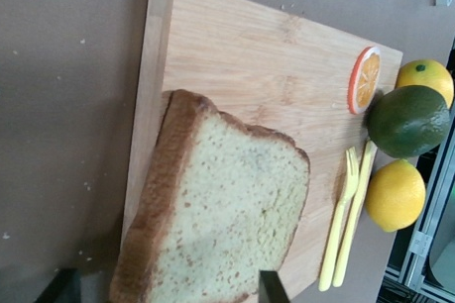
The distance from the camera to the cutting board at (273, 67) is 23 centimeters.
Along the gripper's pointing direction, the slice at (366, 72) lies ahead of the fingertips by 17 centimeters.
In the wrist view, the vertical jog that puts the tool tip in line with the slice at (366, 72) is 10 centimeters up.
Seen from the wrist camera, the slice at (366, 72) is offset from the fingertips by 15 centimeters right.
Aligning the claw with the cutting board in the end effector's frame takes 6 centimeters right and 10 centimeters up.
